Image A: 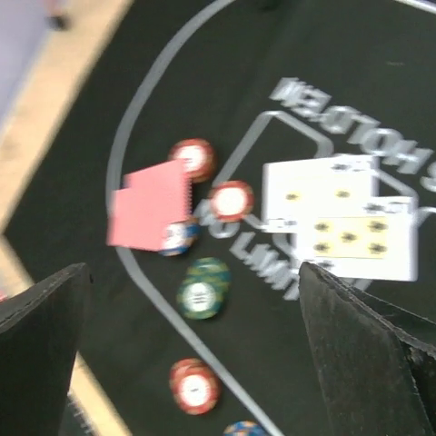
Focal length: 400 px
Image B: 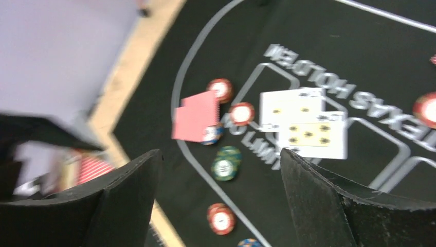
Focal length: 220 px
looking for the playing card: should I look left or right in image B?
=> right
